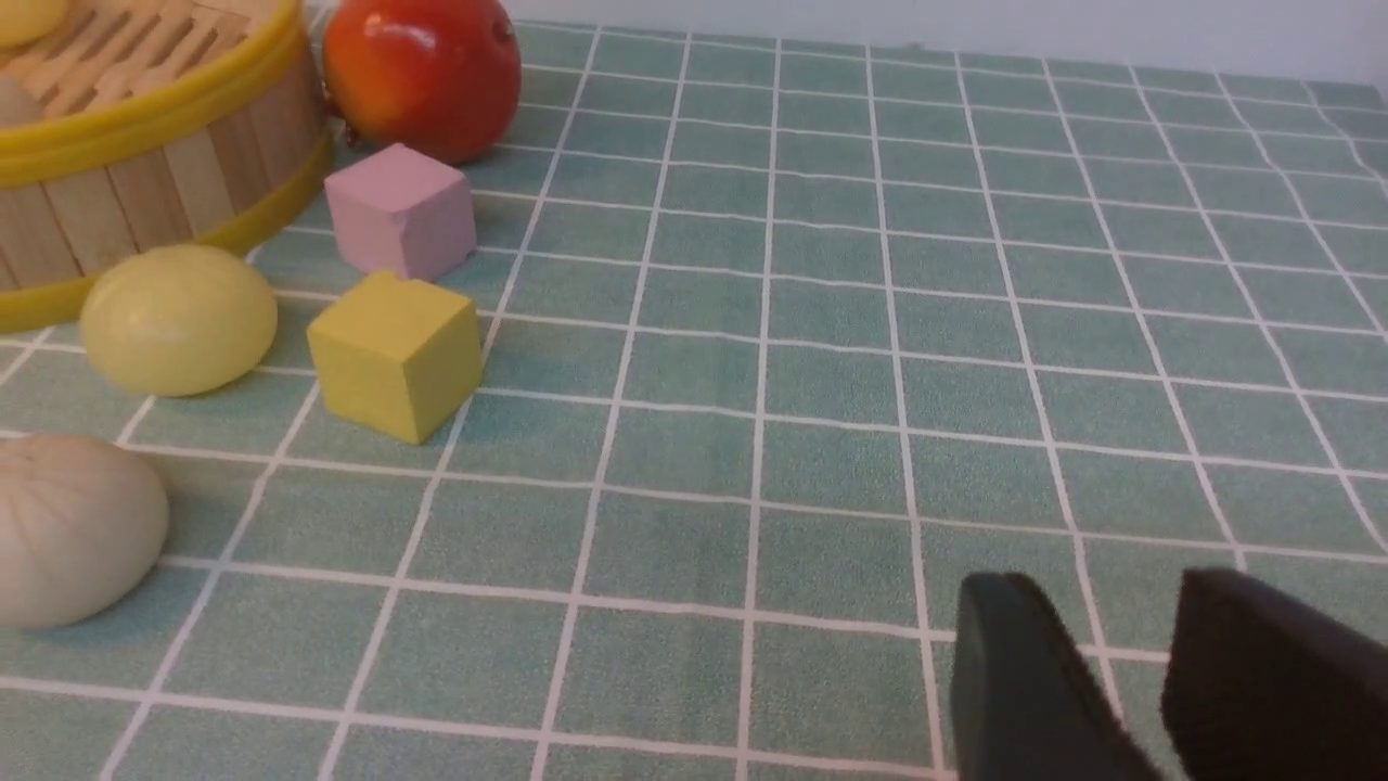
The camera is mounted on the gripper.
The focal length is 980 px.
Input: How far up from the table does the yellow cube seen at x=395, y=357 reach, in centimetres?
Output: 4 cm.
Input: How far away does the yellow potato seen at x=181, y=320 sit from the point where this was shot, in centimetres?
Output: 29 cm.
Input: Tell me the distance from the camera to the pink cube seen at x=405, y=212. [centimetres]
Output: 34 cm.
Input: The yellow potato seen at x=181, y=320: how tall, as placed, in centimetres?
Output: 4 cm.
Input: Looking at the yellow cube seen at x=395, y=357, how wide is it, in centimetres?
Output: 5 cm.
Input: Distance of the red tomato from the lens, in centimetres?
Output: 37 cm.
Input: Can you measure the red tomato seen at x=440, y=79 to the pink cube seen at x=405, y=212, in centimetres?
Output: 7 cm.
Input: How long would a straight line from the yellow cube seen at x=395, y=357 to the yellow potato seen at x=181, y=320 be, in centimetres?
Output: 7 cm.
